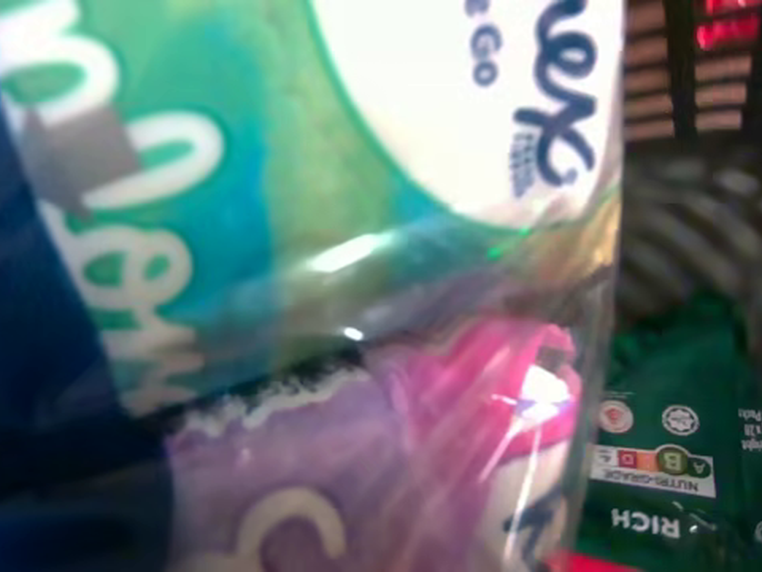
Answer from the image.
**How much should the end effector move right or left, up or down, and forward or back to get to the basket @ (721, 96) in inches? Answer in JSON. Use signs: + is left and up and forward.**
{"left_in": -8.3, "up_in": 1.8, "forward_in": 8.1}

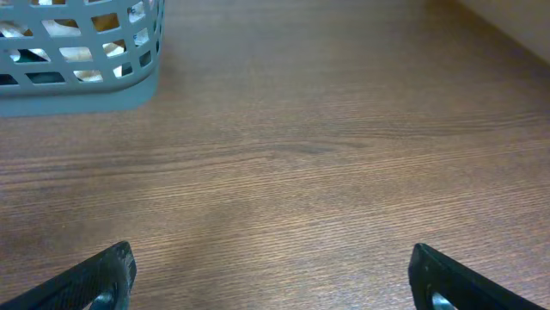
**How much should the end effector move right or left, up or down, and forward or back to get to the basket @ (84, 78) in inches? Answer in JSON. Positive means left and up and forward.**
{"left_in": 6.8, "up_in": 1.2, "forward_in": 7.3}

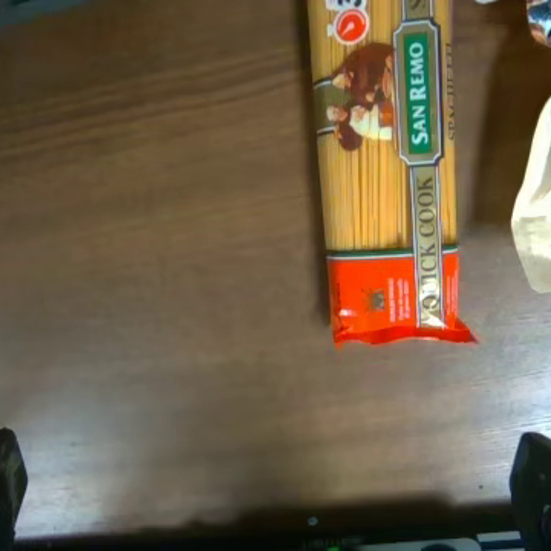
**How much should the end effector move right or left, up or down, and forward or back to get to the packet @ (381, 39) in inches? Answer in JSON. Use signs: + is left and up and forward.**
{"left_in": -2.5, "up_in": 3.0, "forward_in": 9.5}

